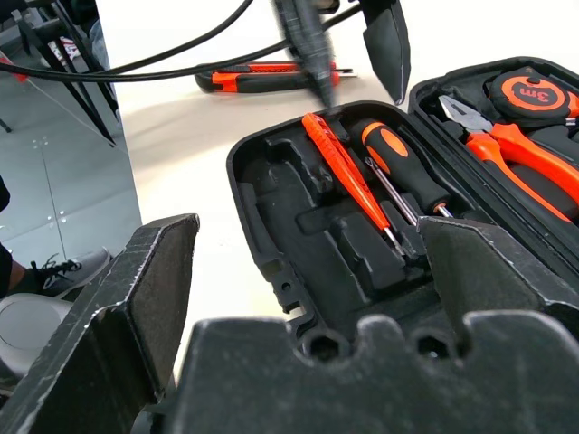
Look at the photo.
the screwdriver handle @ 394,157 physical width: 0.9 in
camera range to the screwdriver handle @ 394,157: 9.6 in
range the slim orange tester screwdriver @ 320,133 to the screwdriver handle @ 394,157: 2.1 in
